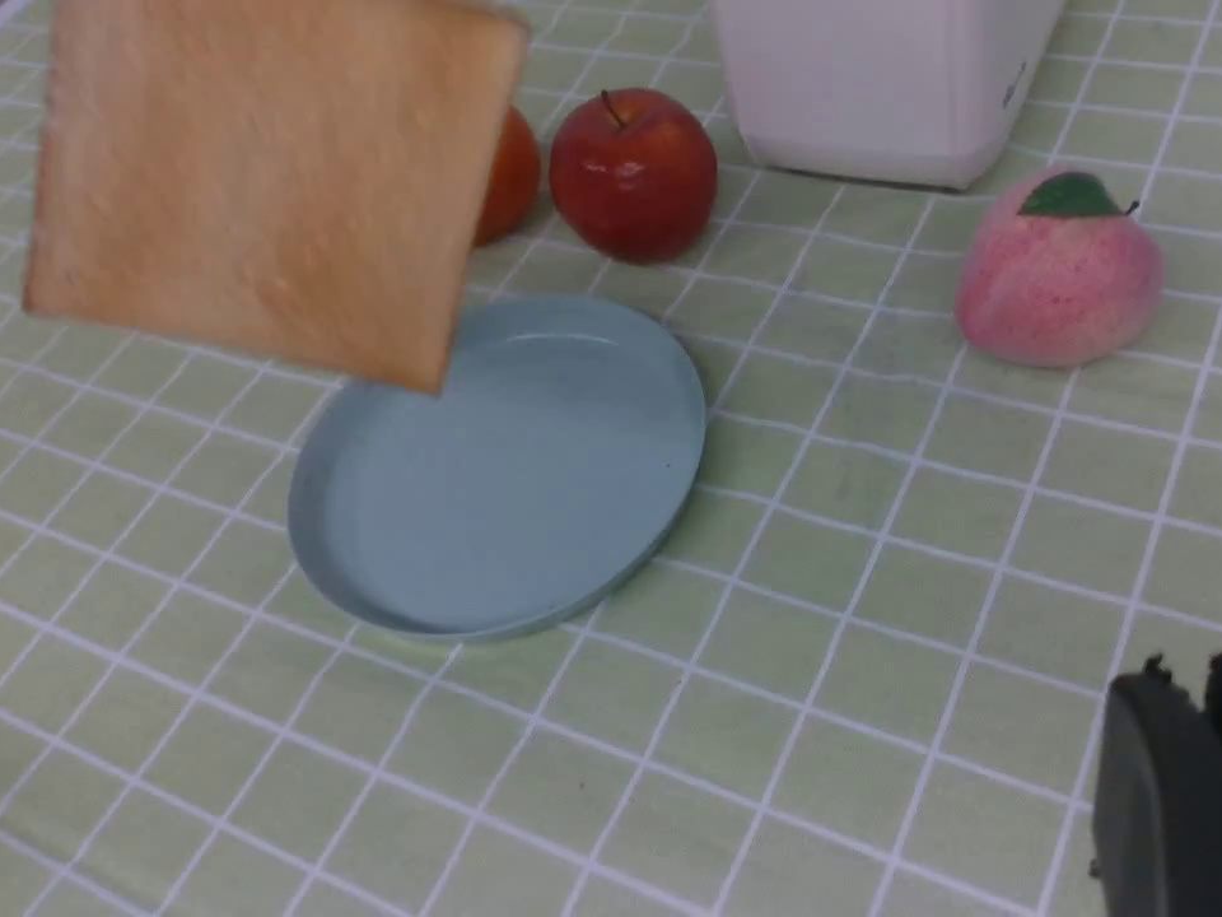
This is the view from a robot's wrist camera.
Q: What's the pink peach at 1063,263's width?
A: 7.4 centimeters
